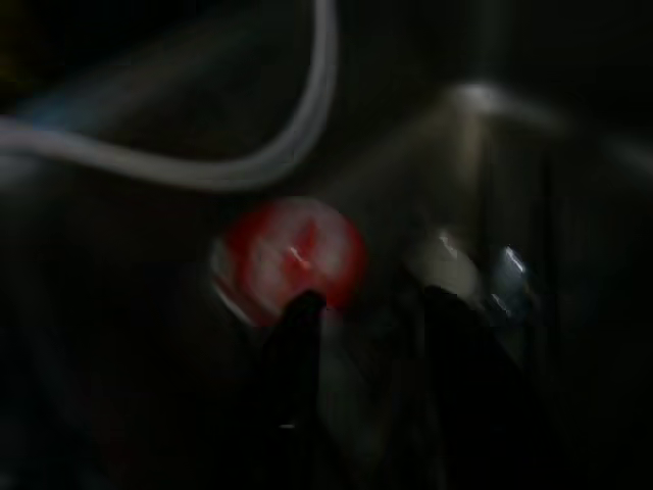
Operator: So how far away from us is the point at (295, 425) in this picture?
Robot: 0.067 m
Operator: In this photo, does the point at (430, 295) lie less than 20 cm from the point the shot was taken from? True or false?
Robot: true
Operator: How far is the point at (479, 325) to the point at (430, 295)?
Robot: 0.016 m
